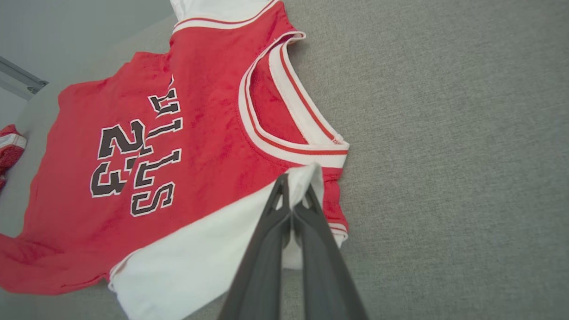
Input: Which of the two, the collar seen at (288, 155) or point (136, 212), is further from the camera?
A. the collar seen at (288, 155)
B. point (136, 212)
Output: B
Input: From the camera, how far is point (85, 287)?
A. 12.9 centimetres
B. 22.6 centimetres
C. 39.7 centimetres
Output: B
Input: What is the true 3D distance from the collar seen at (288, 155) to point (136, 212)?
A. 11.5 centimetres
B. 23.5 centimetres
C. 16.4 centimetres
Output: C
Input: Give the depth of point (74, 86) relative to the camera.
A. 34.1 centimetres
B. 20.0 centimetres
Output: A
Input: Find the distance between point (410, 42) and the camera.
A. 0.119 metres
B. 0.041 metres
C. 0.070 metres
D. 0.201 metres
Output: D
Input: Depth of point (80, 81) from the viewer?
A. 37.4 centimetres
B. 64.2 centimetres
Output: A
